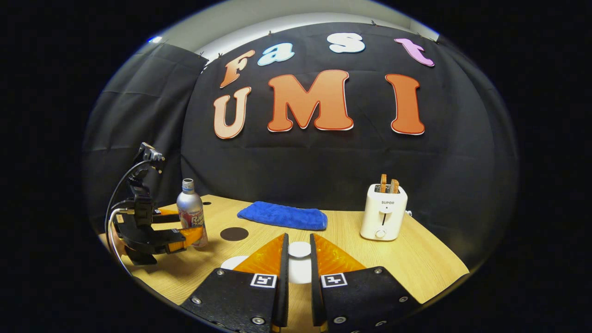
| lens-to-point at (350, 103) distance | 18.0 inches |
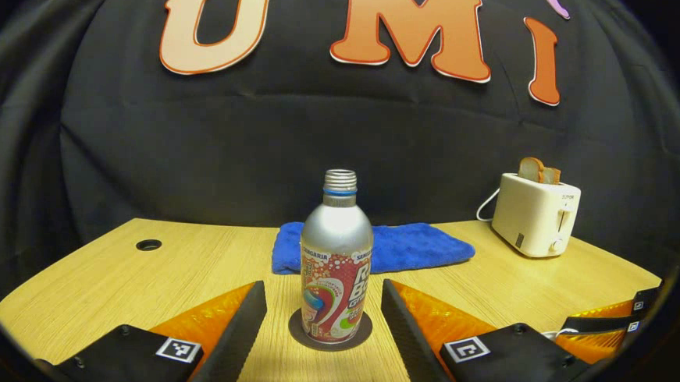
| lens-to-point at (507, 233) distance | 19.0 inches |
